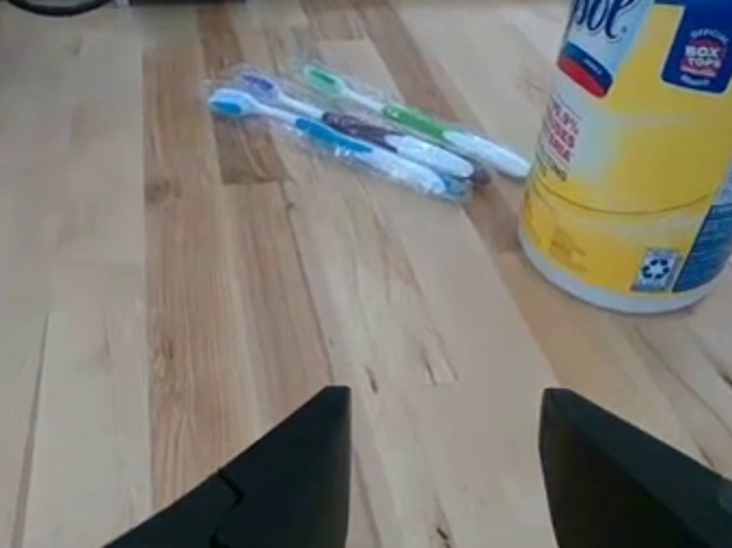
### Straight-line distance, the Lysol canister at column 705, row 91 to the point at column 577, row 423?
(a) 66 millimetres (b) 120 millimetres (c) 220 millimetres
c

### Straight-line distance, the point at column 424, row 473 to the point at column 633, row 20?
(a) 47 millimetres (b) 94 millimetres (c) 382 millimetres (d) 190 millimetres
d

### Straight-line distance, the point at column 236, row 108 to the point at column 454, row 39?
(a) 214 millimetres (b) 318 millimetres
a

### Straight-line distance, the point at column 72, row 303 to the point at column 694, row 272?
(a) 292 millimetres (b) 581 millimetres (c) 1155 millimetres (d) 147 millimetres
a

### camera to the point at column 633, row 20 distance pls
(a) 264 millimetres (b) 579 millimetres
a

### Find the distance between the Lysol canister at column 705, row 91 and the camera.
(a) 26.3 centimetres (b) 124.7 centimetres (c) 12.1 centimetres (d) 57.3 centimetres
a

